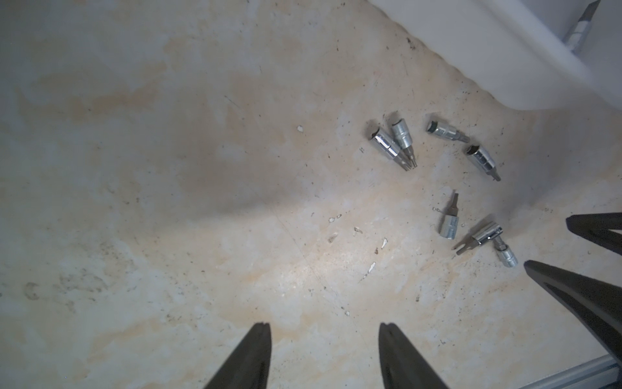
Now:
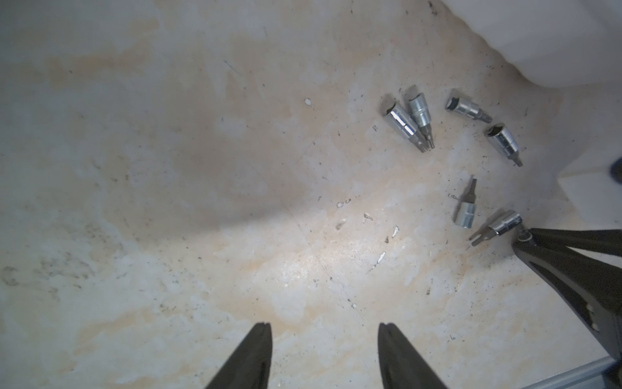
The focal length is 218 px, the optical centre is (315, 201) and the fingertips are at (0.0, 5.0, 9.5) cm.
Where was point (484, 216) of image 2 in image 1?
[467, 227]
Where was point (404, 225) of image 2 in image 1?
[392, 237]
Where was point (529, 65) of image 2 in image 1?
[500, 92]
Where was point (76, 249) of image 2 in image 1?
[91, 265]
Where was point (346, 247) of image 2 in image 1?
[338, 258]
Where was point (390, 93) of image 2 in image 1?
[375, 119]
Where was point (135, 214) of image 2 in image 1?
[144, 233]
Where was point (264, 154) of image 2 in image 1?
[261, 176]
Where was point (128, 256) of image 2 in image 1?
[137, 270]
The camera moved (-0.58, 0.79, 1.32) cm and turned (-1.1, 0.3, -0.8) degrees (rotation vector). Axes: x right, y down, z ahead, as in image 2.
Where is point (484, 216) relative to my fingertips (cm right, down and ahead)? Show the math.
Same point in image 1: (467, 227)
Lens distortion: small
Corrected for the turn = (467, 227) rotated by (1.1, -0.3, 0.8) degrees = (465, 225)
Disparity in x = 465 - 484 = -19 px
Pixels from centre = 465 - 315 = 150 px
Depth = (focal length * move right - pixels from centre * move ahead) / disparity = (218 * (-0.58) - 150 * 1.32) / (-19) = (-126.44 - 198) / (-19) = -324.44 / (-19) = 17.1 cm
Right of the camera = (x - centre x) * depth / focal length = (484 - 315) * 17.1 / 218 = 13.3 cm
Down from the camera = (y - centre y) * depth / focal length = (216 - 201) * 17.1 / 218 = 1.2 cm
Offset = (right, down, depth) - fingertips = (13.3, 1.2, 17.1) - (0.0, 5.0, 9.5) = (13.3, -3.8, 7.6) cm
Between the fingers? no
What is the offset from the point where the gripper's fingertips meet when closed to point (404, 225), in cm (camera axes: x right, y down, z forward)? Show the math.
Same point in image 1: (392, 237)
Lens distortion: small
Corrected for the turn = (392, 237) rotated by (1.1, -0.3, 0.8) degrees = (390, 234)
Disparity in x = 390 - 404 = -14 px
Pixels from centre = 390 - 315 = 75 px
Depth = (focal length * move right - pixels from centre * move ahead) / disparity = (218 * (-0.58) - 75 * 1.32) / (-14) = (-126.44 - 99) / (-14) = -225.44 / (-14) = 16.1 cm
Right of the camera ~ 6.6 cm
Down from the camera ~ 1.6 cm
Offset = (right, down, depth) - fingertips = (6.6, 1.6, 16.1) - (0.0, 5.0, 9.5) = (6.6, -3.4, 6.6) cm
Between the fingers? no
